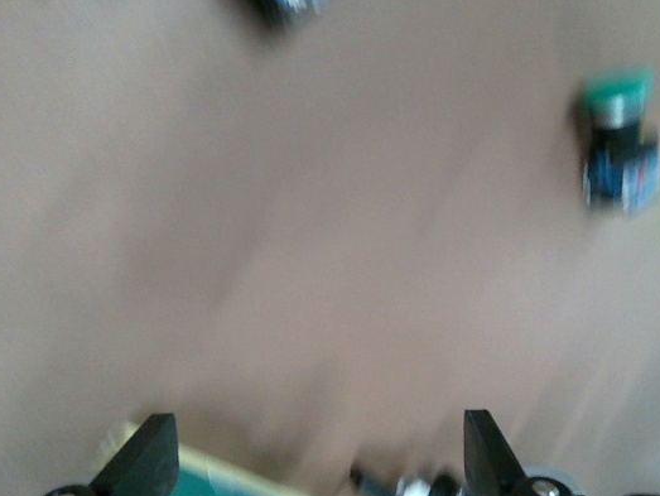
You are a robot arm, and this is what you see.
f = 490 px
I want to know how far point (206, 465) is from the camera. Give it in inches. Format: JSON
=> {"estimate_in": 9.0}
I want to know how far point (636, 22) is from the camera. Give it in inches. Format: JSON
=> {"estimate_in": 11.6}
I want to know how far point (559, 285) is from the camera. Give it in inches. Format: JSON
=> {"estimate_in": 12.4}
